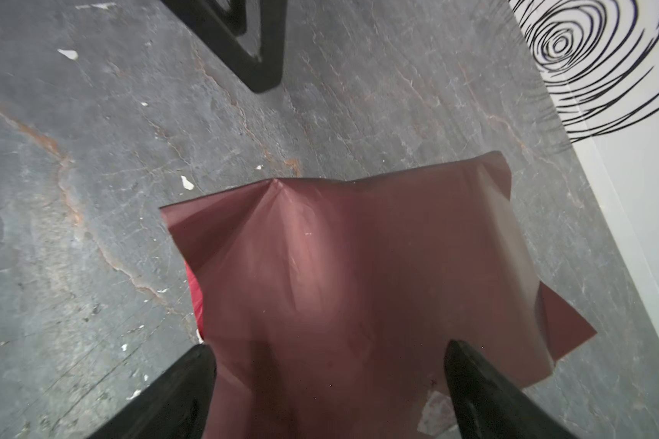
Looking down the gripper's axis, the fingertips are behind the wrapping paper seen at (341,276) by 41 millimetres.
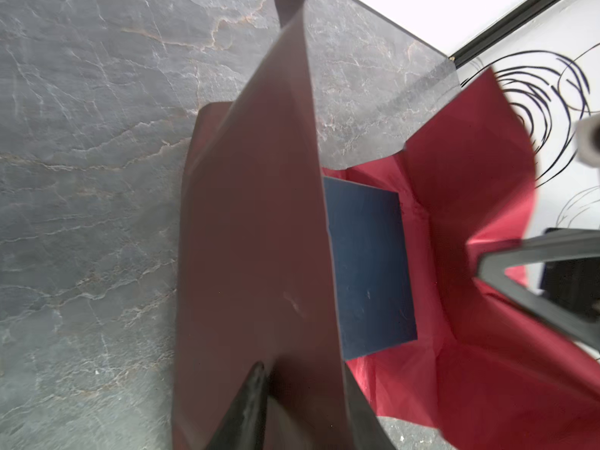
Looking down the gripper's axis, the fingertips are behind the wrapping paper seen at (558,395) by 40 millimetres.
